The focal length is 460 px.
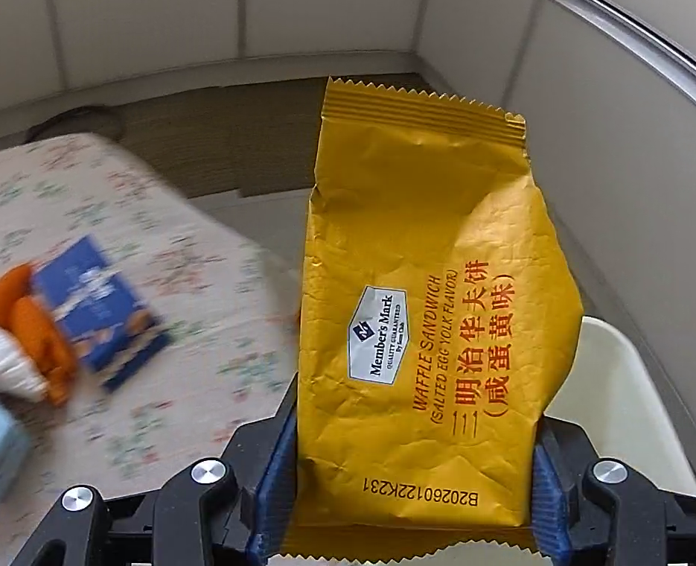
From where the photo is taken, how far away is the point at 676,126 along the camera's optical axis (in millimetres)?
392

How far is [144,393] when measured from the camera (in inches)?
10.04

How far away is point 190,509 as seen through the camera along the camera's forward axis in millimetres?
69

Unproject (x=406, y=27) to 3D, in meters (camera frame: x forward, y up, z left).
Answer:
(0.929, 0.583, -0.117)

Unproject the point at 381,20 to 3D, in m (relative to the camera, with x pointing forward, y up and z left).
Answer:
(0.902, 0.582, -0.058)

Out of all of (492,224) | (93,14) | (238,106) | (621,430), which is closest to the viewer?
(492,224)

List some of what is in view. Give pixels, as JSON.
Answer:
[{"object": "counter", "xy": [3, 217]}]

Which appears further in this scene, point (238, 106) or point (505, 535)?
point (238, 106)

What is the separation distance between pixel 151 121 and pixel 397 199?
3.037 ft

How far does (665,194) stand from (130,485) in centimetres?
57.2

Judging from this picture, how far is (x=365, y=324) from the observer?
10.5 centimetres

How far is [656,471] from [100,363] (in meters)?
0.375

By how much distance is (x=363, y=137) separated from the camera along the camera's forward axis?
0.117 m

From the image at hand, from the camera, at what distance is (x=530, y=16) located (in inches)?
22.91

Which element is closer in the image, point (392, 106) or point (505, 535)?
point (505, 535)

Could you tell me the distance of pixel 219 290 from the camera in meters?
0.308

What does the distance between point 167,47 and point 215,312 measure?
0.780 metres

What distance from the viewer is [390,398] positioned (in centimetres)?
9.7
